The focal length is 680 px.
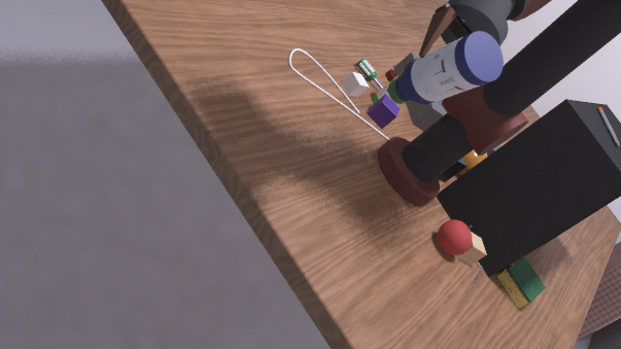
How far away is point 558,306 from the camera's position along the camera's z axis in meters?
1.379

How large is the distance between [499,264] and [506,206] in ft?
0.345

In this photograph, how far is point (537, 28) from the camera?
224.7 cm

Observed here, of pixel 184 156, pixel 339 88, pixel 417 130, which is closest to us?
pixel 339 88

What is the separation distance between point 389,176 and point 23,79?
1.363m

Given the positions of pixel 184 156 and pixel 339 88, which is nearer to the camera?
pixel 339 88

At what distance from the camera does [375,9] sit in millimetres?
1685

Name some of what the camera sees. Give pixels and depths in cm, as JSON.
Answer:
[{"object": "cube", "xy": [383, 111], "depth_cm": 125.7}, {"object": "screwdriver", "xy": [369, 72], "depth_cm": 135.5}, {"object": "bottle", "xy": [449, 70], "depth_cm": 67.3}, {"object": "sponge", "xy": [521, 282], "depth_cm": 123.3}]

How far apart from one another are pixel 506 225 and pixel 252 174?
52.7 cm

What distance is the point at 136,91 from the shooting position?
94.56 inches

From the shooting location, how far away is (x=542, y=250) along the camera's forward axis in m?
1.507

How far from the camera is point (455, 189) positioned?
1245mm

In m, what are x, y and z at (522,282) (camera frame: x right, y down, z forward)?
(0.391, 0.200, 1.236)

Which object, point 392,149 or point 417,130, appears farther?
point 417,130

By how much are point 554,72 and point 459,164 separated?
34.0cm

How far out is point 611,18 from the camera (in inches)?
36.00

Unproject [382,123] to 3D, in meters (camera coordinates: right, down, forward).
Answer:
(0.135, -0.096, 1.268)

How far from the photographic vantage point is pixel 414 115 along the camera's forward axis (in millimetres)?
1410
